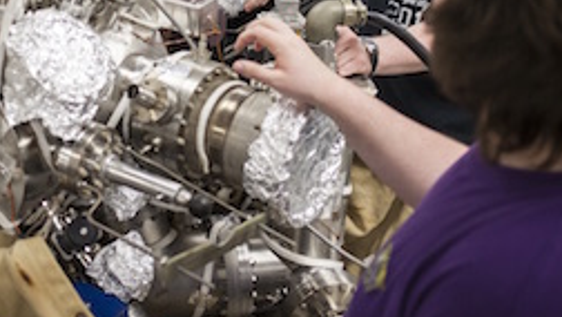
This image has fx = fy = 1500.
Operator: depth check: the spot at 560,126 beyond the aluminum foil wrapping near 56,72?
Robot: no
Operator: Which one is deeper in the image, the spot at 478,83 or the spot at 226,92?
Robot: the spot at 226,92
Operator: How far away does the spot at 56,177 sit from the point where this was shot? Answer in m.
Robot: 2.04 metres
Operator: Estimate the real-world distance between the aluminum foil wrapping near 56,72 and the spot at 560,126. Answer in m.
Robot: 0.66 metres
